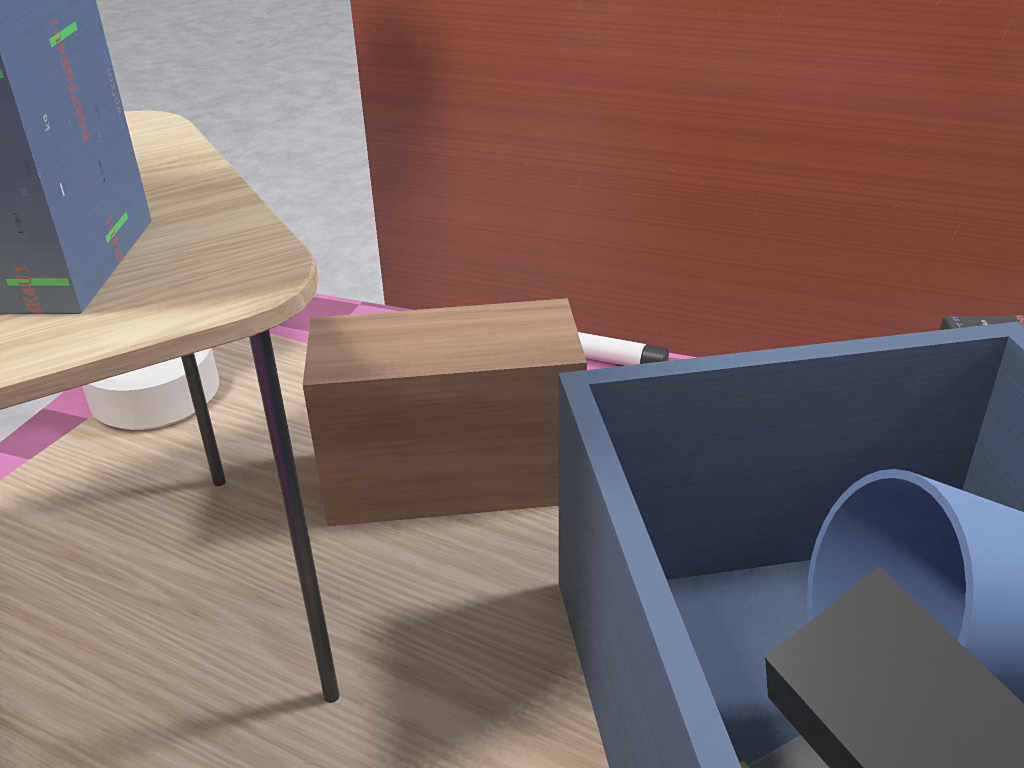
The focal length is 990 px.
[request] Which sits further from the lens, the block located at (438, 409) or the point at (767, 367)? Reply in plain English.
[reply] The more distant is the block located at (438, 409).
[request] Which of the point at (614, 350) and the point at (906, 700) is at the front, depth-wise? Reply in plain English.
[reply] I'd say the point at (906, 700).
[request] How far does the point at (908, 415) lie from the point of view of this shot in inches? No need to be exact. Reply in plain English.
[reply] Roughly 17 inches.
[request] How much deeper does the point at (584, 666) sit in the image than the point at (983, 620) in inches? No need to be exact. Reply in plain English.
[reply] Close to 5 inches.
